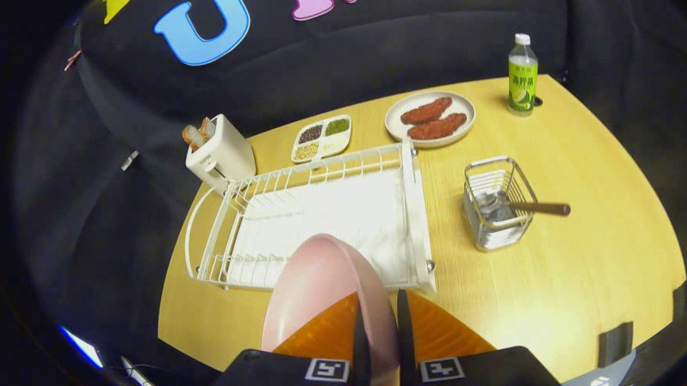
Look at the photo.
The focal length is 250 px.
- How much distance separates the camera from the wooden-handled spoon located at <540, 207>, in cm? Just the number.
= 21.0
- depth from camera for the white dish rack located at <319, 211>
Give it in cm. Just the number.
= 48.0
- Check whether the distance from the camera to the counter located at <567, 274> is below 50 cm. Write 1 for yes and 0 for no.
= 1
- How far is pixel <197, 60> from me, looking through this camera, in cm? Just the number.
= 57.0
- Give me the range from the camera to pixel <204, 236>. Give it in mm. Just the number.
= 590
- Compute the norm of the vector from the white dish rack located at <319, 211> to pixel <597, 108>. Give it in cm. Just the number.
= 106.4
